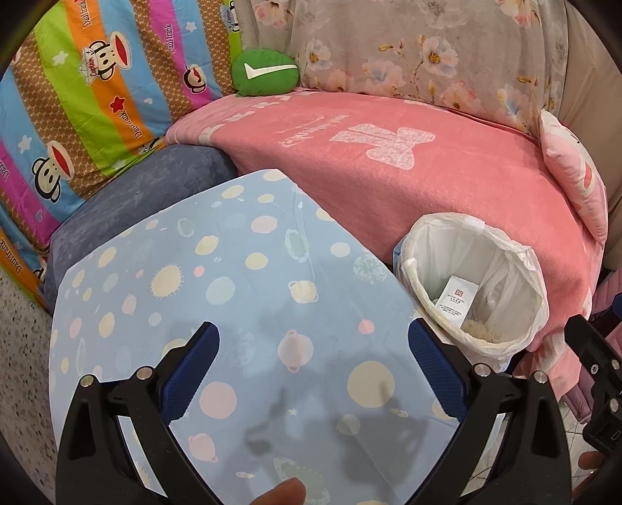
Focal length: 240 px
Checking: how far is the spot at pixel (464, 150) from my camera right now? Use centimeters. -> That's 49.9 cm.
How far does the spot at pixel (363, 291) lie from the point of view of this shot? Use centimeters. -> About 30.5 cm from the camera.
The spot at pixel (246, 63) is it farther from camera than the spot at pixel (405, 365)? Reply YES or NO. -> YES
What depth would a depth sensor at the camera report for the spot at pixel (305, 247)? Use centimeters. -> The spot at pixel (305, 247) sits about 36.6 cm away.
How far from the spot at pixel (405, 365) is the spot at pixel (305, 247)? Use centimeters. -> Estimated: 22.2 cm.
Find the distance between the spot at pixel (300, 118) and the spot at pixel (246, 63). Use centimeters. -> Somewhere around 66.3 cm.
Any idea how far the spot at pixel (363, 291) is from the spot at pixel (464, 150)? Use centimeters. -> Around 50.6 cm, point to point.
